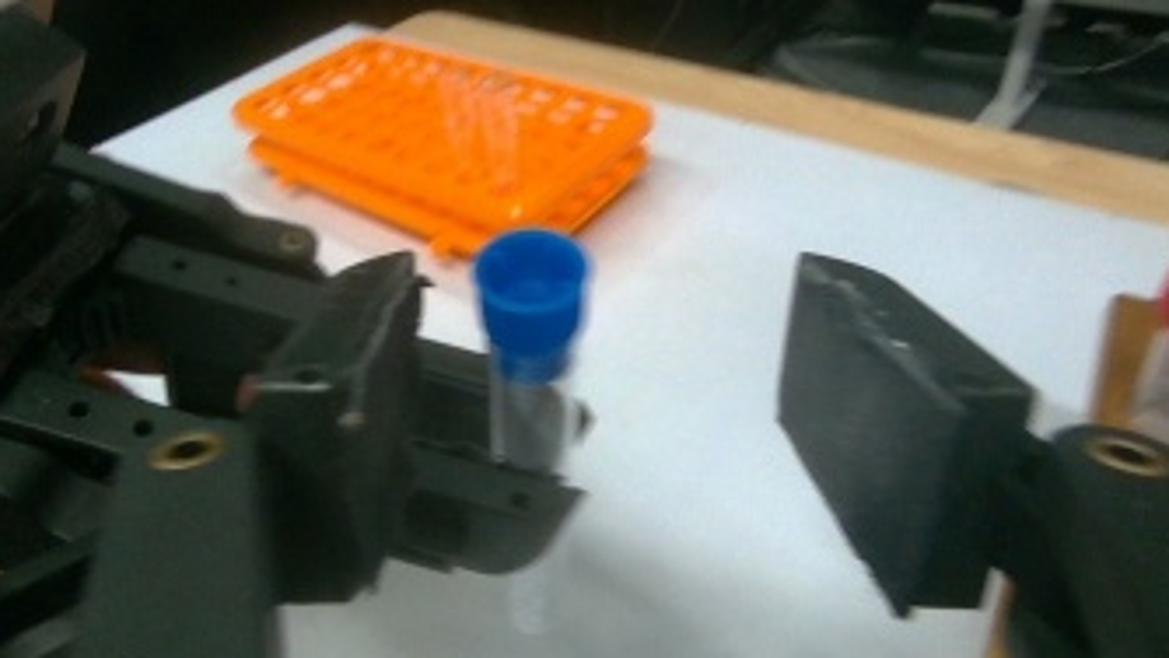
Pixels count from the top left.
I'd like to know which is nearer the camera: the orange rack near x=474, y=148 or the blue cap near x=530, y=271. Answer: the blue cap
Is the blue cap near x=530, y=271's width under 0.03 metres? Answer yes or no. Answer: yes
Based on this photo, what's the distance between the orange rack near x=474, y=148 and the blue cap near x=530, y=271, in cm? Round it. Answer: around 26 centimetres
